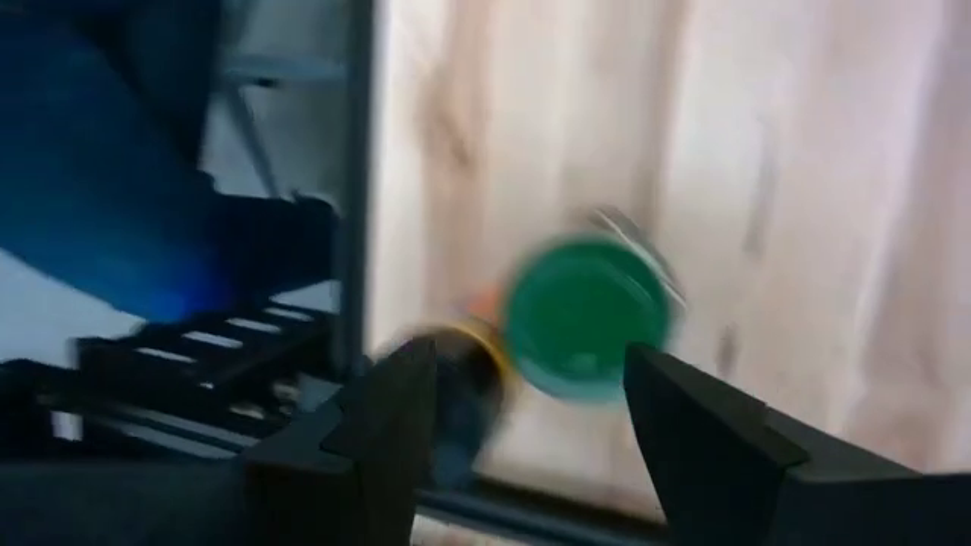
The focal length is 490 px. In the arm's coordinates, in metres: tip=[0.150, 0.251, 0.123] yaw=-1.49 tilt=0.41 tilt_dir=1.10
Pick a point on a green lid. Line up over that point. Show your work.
Green lid: pixel (587, 305)
Where the gripper would land: (554, 337)
Offset right in the picture ≈ 0.008 m
Offset up in the picture ≈ 0.008 m
Picture right, in the arm's axes = (cos(yaw), sin(yaw)) = (cos(-1.49), sin(-1.49)) = (0.081, -0.997)
Picture up, in the arm's axes = (-sin(yaw), cos(yaw)) = (0.997, 0.081)
Move = offset right × picture right + offset up × picture up = 0.008 × (0.081, -0.997) + 0.008 × (0.997, 0.081) = (0.009, -0.007) m
Target = tip + move = (0.150, 0.251) + (0.009, -0.007) = (0.159, 0.244) m
Length of the move = √(0.009² + (-0.007)²) = 0.011 m
Already lined up (within 0.02 m)? 0.011 < 0.02, so yes
